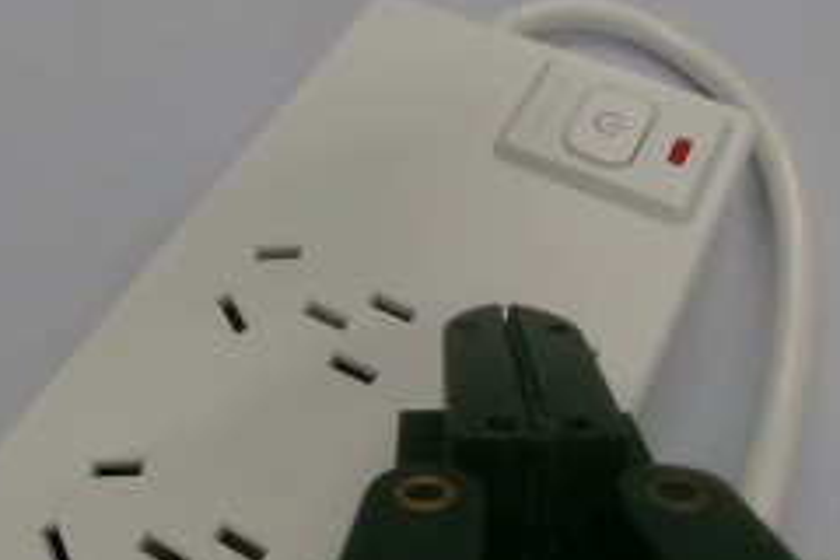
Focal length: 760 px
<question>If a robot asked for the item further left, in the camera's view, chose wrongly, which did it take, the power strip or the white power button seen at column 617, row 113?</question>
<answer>the white power button</answer>
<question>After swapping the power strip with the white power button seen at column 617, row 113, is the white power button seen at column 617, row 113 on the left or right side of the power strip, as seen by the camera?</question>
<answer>left</answer>
